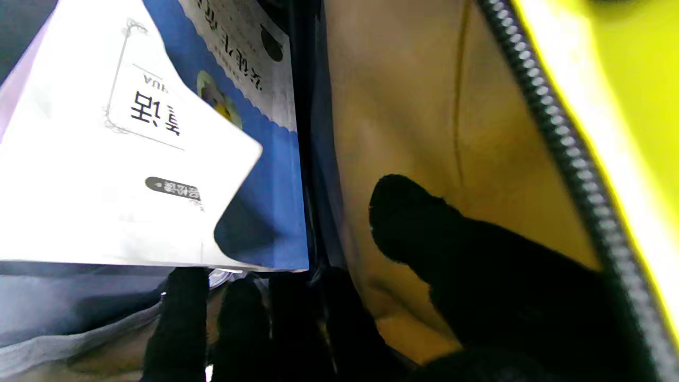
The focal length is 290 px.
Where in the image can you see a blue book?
[270,201]

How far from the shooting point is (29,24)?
13.3 cm

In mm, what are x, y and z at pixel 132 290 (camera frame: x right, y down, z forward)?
(-115, 59, 169)

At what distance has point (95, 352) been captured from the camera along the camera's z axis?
15.2 cm

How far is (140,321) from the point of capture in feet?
0.550

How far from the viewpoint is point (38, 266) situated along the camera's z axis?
0.134 metres

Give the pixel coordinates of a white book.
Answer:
[106,174]

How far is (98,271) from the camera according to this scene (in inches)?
6.08

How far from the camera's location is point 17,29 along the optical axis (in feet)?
0.426

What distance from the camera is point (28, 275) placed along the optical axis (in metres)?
0.130

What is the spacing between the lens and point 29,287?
0.428 feet
